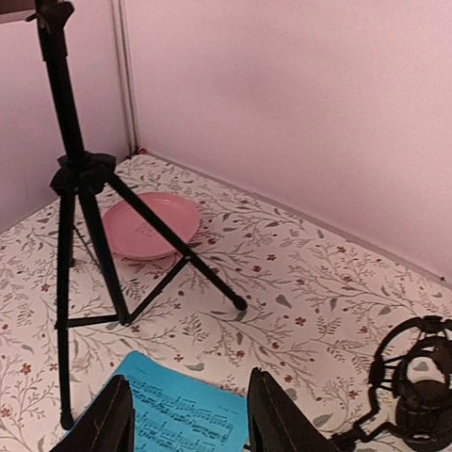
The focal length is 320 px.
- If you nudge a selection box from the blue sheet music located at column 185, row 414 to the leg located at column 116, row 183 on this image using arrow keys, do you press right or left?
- Left.
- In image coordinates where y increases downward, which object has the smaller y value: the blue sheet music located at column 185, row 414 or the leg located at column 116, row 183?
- The leg.
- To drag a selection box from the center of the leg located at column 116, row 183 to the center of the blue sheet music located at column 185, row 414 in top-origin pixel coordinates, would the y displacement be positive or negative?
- Positive.
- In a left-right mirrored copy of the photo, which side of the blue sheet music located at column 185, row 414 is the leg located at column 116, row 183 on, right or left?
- Right.
